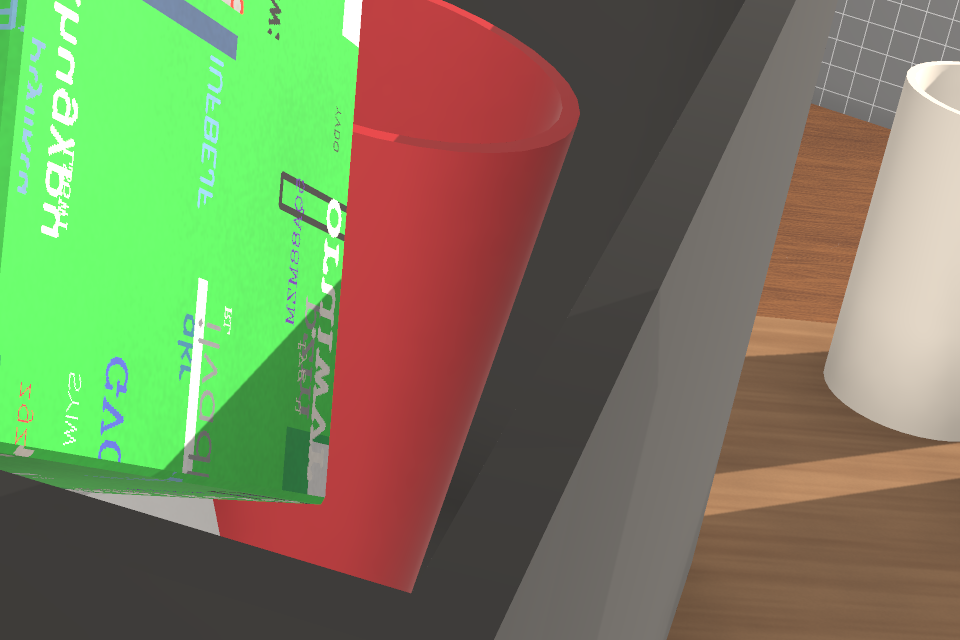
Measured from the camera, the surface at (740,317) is 434 mm away.
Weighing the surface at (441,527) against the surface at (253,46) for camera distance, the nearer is the surface at (253,46).
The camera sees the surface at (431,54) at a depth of 352 mm.
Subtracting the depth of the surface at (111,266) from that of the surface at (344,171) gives 52 mm.
